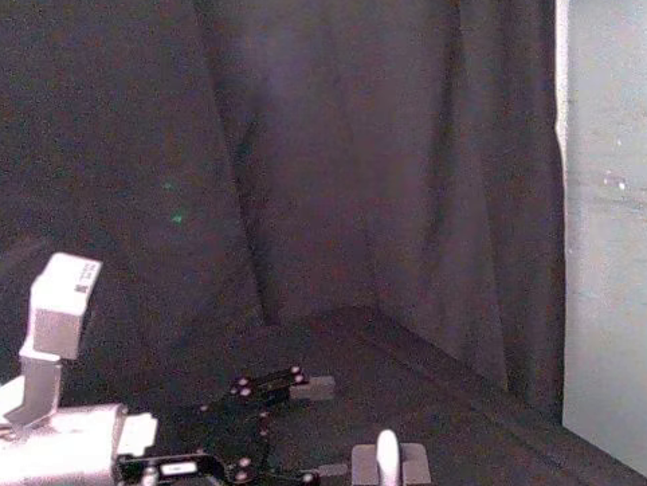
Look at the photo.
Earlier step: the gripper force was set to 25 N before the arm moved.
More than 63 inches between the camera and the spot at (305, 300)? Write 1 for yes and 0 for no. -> 0
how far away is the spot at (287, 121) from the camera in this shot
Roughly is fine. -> 30 inches
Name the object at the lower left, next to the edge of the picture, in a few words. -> Part of a silver-grey robotic device
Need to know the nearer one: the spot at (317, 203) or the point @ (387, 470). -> The point @ (387, 470)
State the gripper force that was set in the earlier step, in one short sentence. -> The gripper force was set to 25 N.
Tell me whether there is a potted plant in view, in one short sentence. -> No, there is no potted plant in view.
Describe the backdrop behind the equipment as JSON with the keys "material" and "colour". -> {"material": "fabric", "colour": "black"}
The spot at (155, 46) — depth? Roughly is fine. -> 27 inches
